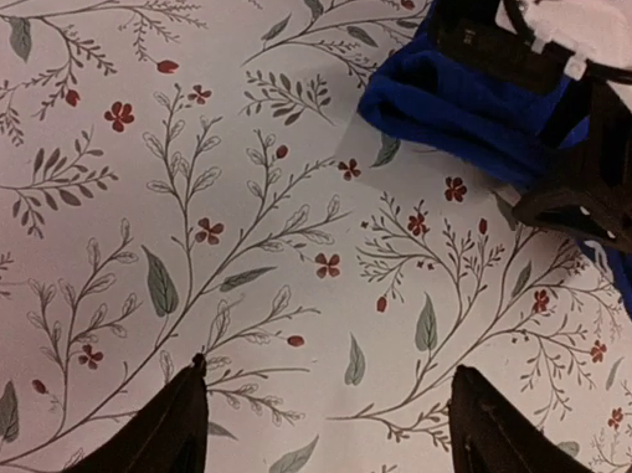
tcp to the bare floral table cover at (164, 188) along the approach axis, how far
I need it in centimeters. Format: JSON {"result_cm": 11.7}
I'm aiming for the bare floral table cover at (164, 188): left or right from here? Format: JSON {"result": "left"}
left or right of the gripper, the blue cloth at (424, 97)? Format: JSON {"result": "right"}
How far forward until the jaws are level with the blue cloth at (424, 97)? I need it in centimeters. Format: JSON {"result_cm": 14.3}
